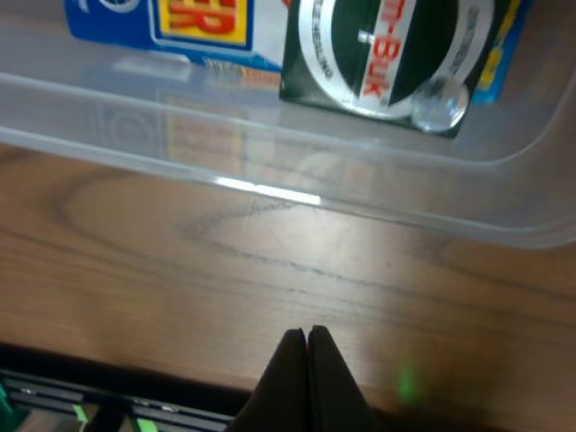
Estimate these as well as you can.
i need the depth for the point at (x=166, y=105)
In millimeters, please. 201 mm
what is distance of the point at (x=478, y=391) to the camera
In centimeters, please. 25.9 cm
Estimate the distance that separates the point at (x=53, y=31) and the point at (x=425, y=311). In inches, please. 9.9 in
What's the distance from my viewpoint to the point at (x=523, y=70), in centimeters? 15.7 cm
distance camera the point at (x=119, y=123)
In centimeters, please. 21.2 cm
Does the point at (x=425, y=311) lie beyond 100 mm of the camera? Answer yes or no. yes
